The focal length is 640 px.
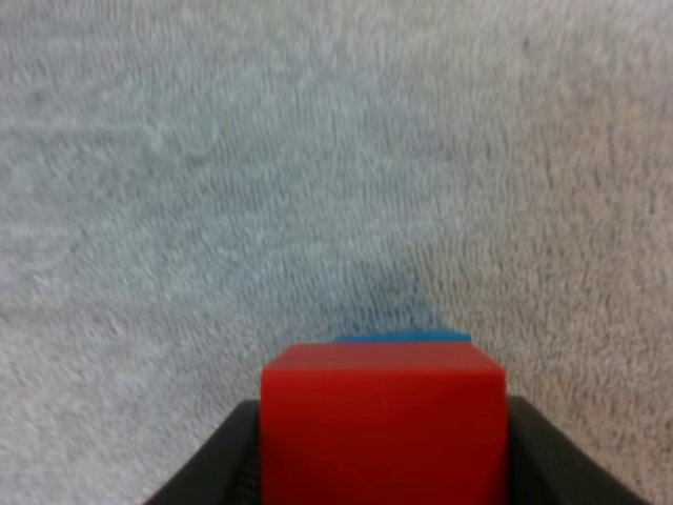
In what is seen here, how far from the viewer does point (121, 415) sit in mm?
215

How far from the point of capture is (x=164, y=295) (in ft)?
0.715

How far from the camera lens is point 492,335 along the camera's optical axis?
8.65 inches

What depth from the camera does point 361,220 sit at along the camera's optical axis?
0.222 m

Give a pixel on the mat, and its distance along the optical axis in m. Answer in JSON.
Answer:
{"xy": [317, 158], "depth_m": 0.223}

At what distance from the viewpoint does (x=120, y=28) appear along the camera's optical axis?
8.85 inches

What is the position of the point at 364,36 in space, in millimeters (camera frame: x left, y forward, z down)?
(-7, 227, -80)

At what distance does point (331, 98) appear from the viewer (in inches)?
8.86

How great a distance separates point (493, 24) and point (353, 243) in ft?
0.304

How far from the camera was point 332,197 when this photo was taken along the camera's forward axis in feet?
0.729

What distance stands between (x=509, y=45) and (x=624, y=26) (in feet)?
0.137

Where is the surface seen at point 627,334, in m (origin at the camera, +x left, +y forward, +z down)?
(-0.097, 0.221, 0.025)

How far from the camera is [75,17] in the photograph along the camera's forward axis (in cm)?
22.5

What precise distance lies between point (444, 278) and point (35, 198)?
0.142 m

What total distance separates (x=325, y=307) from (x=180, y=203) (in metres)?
0.061
